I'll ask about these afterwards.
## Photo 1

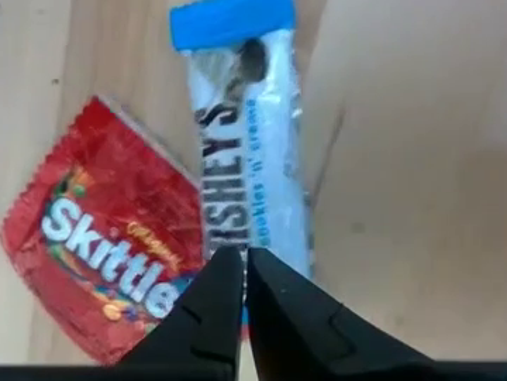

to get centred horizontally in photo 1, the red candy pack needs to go right.
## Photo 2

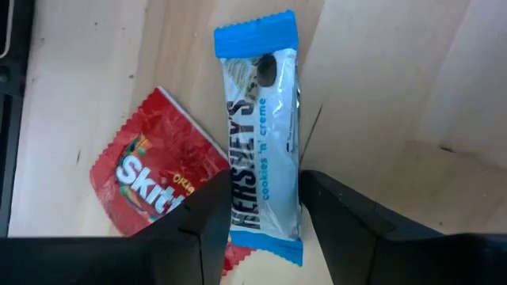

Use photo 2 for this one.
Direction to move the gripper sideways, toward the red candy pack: left.
